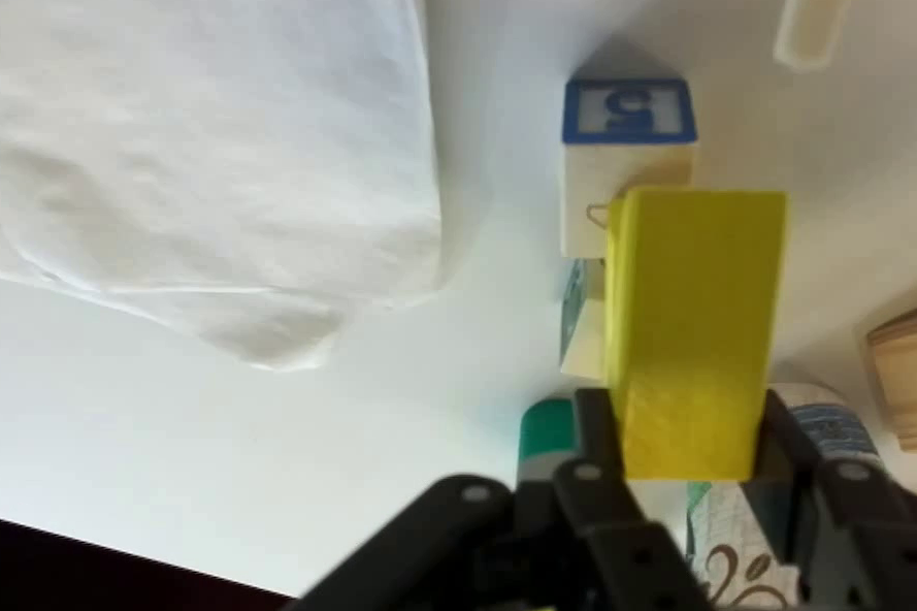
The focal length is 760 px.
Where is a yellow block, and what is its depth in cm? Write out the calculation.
Pixel: (696, 242)
Endpoints: (687, 479), (698, 191)
Size in pixels = √((698 - 687)² + (479 - 191)²) = 288 px
Actual size ≈ 5.8 cm
Depth = focal length × actual size / size in pixels = 760 × 5.8 / 288 = 15.3 cm
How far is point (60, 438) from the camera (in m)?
0.291
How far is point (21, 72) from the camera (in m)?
0.182
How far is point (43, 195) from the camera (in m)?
0.207
